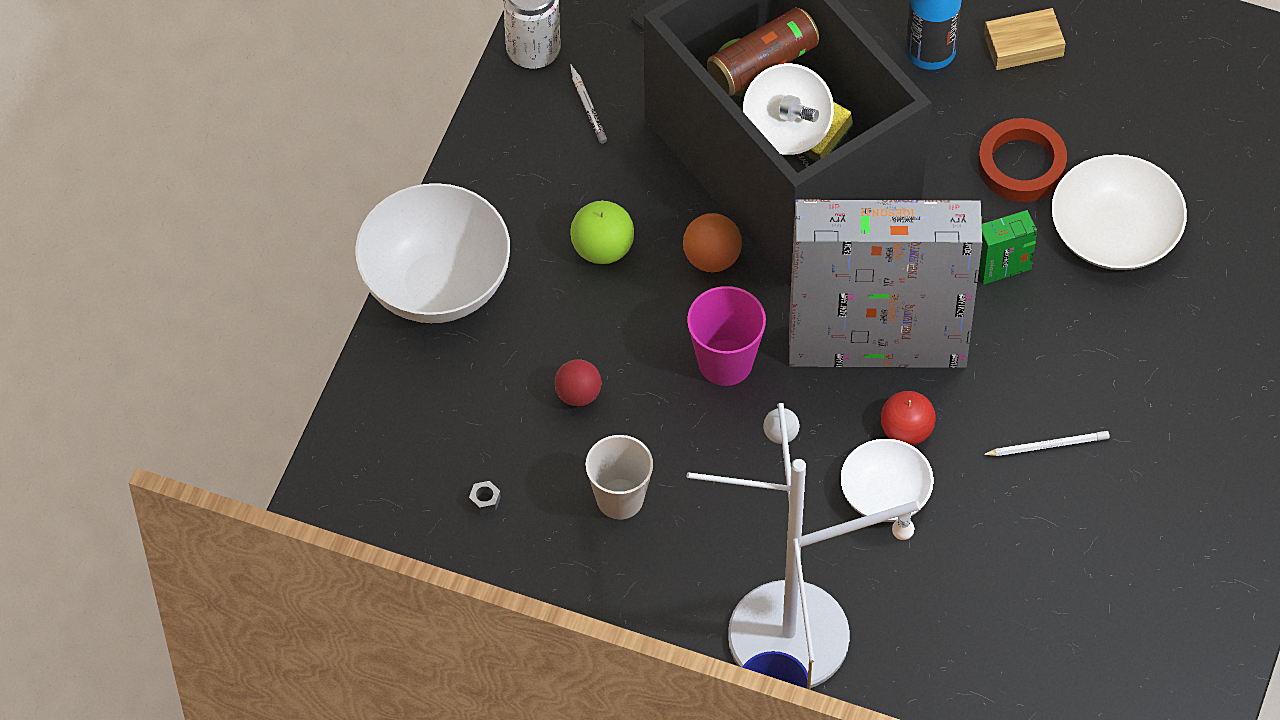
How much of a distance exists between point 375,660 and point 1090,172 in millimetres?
1146

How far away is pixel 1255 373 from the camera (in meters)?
4.816

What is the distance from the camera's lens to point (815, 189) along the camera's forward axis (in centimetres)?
472.9

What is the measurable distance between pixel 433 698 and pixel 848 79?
98.4 cm

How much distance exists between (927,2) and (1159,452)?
62.7 centimetres

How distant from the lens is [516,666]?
424.9cm

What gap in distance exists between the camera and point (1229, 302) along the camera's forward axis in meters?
4.866

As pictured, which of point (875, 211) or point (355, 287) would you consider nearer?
point (875, 211)

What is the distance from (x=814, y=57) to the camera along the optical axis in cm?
494.5

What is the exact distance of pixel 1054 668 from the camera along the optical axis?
462.0 cm

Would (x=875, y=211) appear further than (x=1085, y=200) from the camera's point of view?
No

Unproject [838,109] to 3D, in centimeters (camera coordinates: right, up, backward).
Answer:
(23.7, 29.9, -483.4)

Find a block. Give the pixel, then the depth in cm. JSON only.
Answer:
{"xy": [1024, 38], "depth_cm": 502.8}

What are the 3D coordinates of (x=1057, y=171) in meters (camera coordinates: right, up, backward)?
(0.509, 0.230, -4.934)

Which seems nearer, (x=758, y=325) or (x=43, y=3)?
(x=758, y=325)

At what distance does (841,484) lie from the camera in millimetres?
4706

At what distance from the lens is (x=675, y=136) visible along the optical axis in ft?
16.223

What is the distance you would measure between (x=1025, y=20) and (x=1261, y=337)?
516 millimetres
